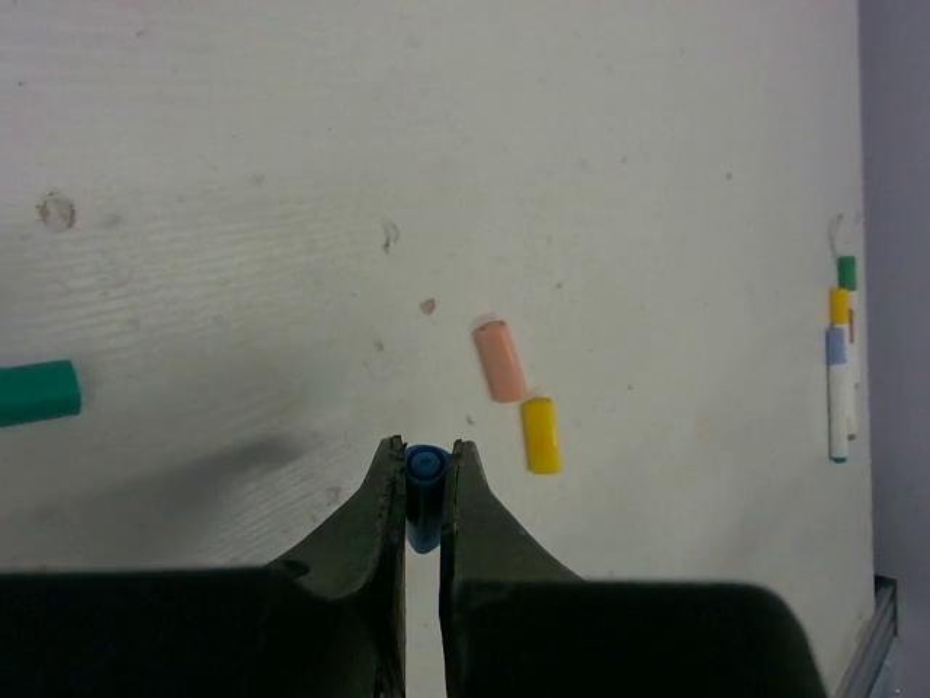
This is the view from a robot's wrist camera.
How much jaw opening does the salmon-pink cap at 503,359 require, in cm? 1.4 cm
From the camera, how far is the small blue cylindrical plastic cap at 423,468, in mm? 118 mm
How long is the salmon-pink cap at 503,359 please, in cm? 3.2 cm
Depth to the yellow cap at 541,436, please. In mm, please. 232 mm
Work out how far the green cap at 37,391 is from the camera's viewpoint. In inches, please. 4.7 in
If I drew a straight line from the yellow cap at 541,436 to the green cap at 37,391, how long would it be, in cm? 16.7 cm
